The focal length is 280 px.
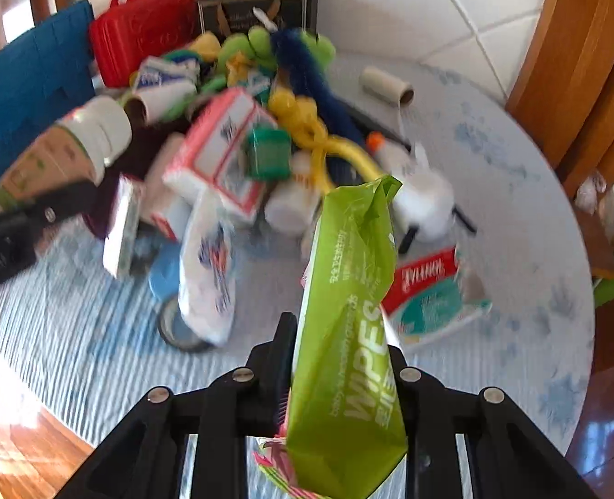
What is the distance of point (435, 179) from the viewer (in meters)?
0.237

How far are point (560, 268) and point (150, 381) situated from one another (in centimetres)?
47.9

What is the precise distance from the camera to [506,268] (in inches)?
10.03

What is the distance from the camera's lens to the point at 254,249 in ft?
0.882

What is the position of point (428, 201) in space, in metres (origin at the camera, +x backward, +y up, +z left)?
(-0.233, 0.044, -0.109)

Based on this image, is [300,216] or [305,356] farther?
[300,216]

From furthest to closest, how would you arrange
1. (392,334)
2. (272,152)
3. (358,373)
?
(272,152)
(392,334)
(358,373)

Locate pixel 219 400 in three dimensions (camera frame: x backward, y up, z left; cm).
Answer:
(-6.8, -4.2, 2.5)

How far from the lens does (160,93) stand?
244 mm

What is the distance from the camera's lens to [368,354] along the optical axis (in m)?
0.074

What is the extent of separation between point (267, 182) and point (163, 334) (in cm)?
17.6

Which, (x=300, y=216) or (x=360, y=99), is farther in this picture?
(x=360, y=99)

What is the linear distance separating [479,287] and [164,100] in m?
0.379

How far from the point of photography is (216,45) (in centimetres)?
43.5

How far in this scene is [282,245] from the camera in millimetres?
271

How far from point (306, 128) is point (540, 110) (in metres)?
0.660

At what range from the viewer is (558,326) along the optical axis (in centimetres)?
21.1

